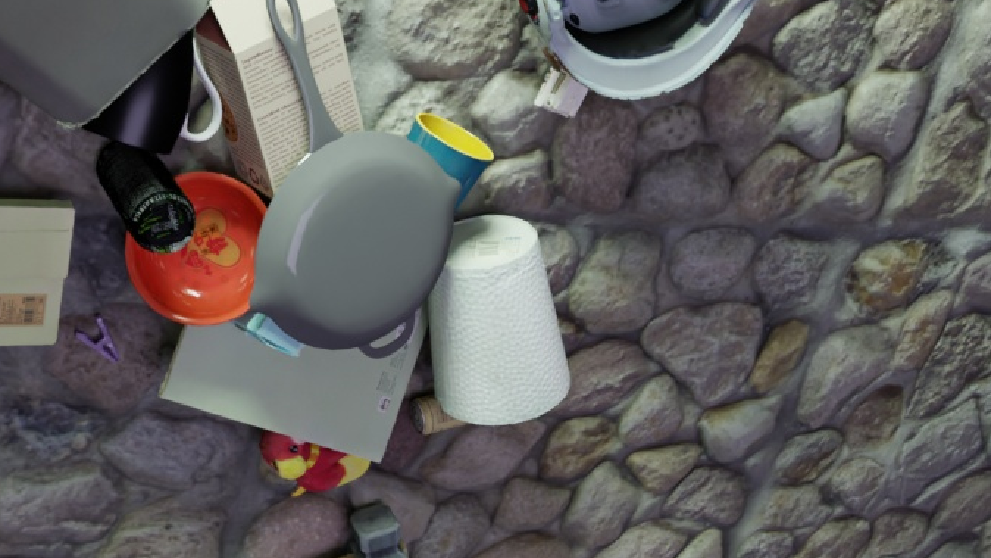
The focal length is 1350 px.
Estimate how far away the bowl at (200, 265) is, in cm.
115.4
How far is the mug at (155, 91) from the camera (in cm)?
106.9
